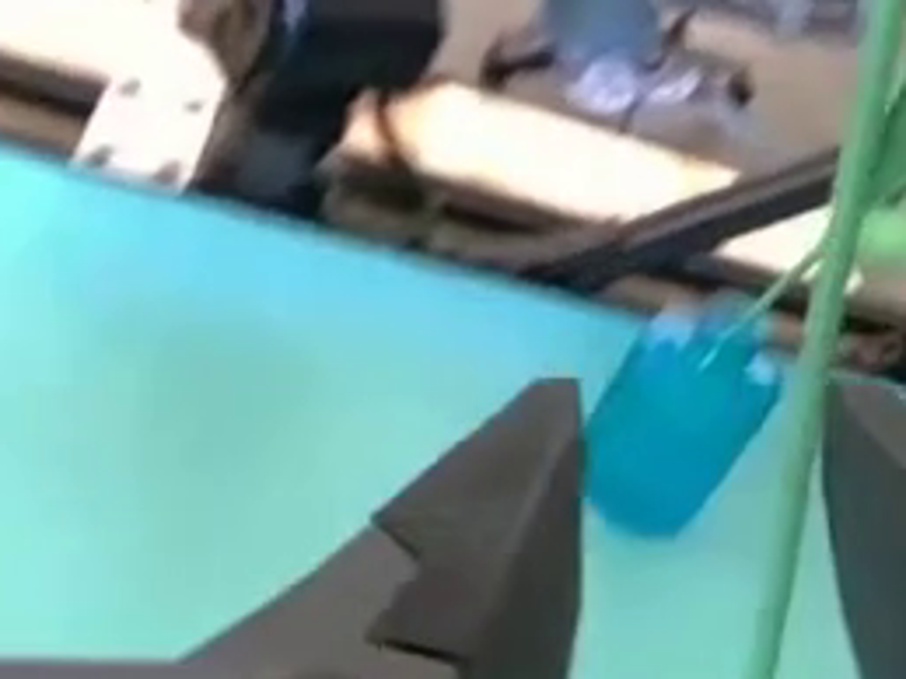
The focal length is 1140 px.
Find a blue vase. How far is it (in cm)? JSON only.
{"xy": [676, 421], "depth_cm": 46.8}
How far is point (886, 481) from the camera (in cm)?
8.7
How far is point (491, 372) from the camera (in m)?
0.52
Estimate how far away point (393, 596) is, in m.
0.06
